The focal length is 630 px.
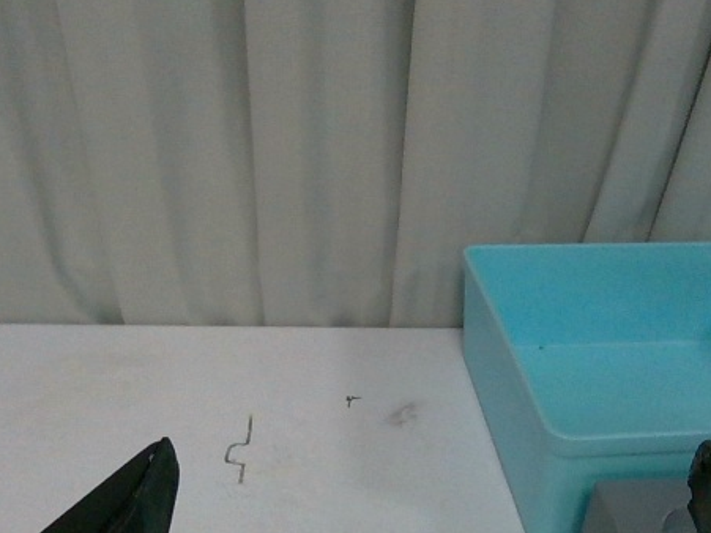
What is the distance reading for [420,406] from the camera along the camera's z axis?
503 millimetres

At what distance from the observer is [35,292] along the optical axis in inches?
22.92

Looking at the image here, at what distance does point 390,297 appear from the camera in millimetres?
591

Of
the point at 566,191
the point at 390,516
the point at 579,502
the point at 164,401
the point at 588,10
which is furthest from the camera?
the point at 566,191

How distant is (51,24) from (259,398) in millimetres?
318

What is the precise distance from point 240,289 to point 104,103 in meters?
0.195

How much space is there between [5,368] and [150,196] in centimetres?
20.2

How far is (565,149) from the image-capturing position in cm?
52.5

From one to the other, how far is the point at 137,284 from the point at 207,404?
14.4cm

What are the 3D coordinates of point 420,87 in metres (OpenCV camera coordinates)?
(0.048, -0.132, 0.478)

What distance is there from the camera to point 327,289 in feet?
1.914

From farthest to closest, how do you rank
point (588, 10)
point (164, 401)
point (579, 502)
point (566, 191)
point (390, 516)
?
point (566, 191)
point (164, 401)
point (588, 10)
point (390, 516)
point (579, 502)

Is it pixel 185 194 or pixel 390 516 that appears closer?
pixel 390 516

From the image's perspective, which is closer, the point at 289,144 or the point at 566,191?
the point at 289,144

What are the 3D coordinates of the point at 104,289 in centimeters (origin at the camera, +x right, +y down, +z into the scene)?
(-23.5, 2.2, 59.2)

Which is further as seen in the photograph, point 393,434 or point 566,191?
point 566,191

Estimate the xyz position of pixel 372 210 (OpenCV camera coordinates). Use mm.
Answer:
(15, -47, 541)

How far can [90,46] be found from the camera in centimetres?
46.1

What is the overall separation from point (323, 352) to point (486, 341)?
0.165 meters

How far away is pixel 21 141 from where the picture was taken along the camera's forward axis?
50.2 cm

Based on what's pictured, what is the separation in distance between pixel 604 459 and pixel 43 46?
1.551 feet

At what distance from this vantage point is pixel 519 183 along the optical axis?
52.7 centimetres

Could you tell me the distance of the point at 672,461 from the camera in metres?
0.334
